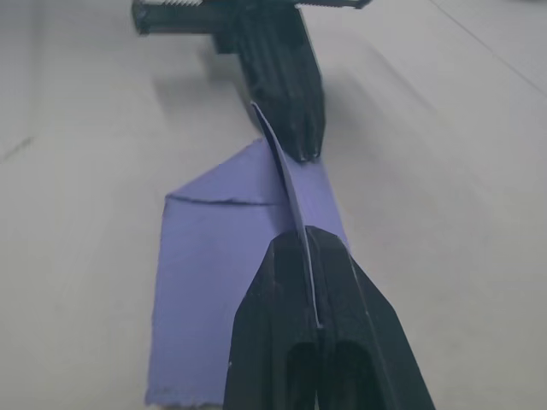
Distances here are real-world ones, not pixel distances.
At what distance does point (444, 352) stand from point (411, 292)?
21mm

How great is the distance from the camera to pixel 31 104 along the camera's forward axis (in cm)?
14.2

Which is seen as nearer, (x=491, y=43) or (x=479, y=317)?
(x=479, y=317)

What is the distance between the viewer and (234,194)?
0.12m

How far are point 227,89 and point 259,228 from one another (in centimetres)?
8.8

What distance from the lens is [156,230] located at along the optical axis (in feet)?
0.39

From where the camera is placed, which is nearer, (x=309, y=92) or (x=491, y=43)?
(x=309, y=92)

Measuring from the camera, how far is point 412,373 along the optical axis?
0.06 metres

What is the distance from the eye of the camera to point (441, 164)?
6.64 inches

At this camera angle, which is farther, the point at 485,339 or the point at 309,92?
the point at 309,92

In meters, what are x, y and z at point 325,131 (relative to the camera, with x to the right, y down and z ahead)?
(0.025, -0.035, 0.164)

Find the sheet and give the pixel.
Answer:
[249, 257]

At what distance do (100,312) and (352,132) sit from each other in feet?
0.44

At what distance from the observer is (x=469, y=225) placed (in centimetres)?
14.7

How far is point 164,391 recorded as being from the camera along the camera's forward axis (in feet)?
0.29

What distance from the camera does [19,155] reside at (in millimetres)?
126

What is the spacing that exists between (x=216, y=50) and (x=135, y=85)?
1.76 inches

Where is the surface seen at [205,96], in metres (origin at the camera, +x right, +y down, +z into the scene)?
(-0.034, -0.052, 0.164)
